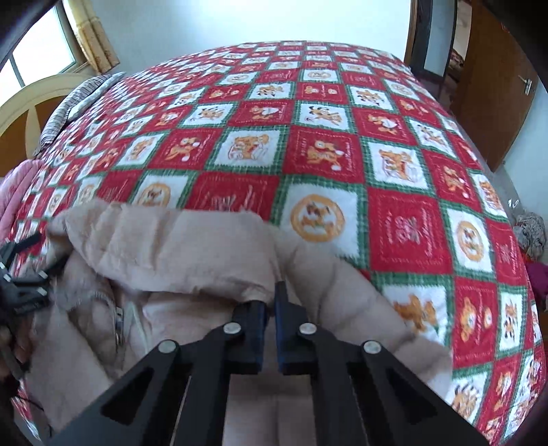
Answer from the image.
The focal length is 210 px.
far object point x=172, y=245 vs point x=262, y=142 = point x=262, y=142
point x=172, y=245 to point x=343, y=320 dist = 5.0 in
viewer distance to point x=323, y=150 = 9.3 in
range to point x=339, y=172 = 8.6 in
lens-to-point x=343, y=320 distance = 5.0 in
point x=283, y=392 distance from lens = 3.9 in
